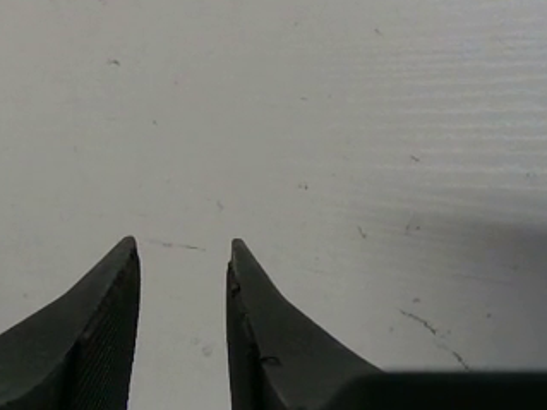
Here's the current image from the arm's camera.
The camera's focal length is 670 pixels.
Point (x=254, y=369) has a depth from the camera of 85 millimeters.
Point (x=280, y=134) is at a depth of 286 millimeters.
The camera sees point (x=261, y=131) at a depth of 291 millimeters.
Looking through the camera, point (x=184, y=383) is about 362 millimeters away.
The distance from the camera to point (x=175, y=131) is 315 millimeters.
